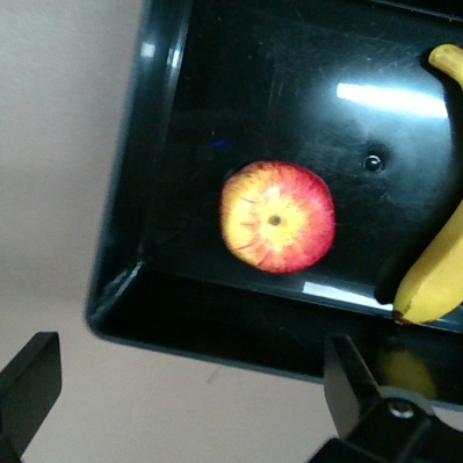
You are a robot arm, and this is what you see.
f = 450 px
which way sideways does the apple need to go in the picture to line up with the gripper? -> left
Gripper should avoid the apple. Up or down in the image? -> down
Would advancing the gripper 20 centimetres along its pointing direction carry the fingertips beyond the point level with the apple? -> Yes
